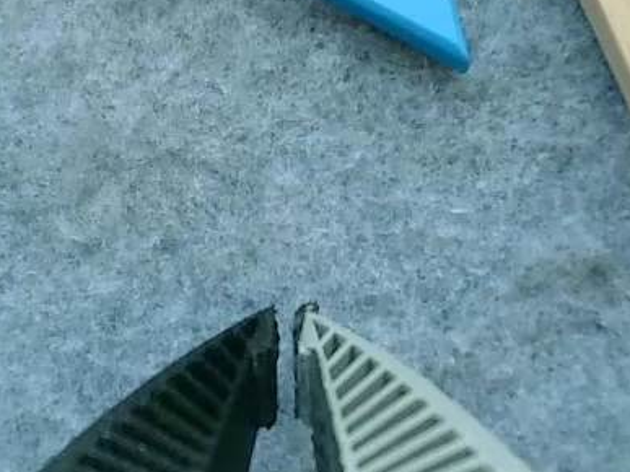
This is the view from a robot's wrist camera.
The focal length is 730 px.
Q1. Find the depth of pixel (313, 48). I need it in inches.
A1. 5.1 in

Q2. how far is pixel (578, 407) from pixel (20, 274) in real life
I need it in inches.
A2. 4.0 in

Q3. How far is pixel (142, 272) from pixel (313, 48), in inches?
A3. 2.0 in

